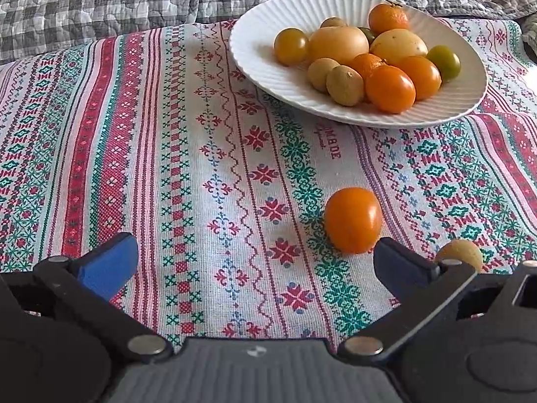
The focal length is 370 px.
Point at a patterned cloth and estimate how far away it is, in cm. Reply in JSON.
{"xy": [16, 164], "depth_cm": 24.0}
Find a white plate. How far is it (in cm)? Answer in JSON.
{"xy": [304, 10], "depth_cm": 33.8}
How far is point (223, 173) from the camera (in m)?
0.232
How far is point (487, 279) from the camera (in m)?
0.074
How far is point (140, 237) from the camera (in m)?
0.195
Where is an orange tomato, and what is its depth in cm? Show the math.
Location: (353, 213)
Opposite edges: (353, 187), (353, 253)
Size in the image = 253 - 187 = 66 px
Actual size ≈ 3.6 cm
Depth = focal length × actual size / size in the image = 370 × 3.6 / 66 = 20.2 cm
